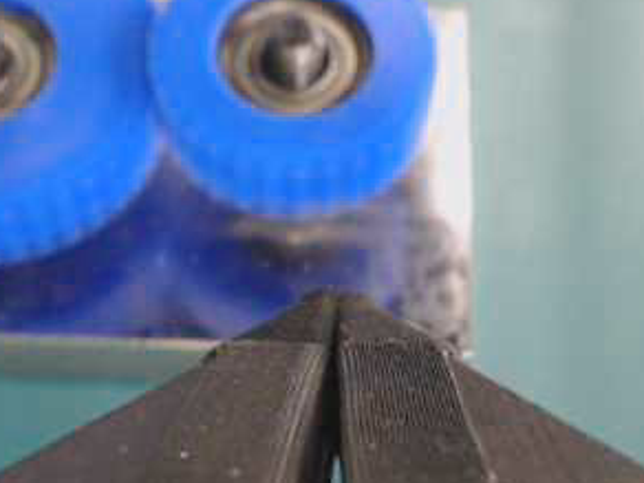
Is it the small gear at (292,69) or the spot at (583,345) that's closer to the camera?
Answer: the small gear at (292,69)
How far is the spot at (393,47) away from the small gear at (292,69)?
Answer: 2.4 cm
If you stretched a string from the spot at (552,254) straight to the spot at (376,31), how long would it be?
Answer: 8.5 cm
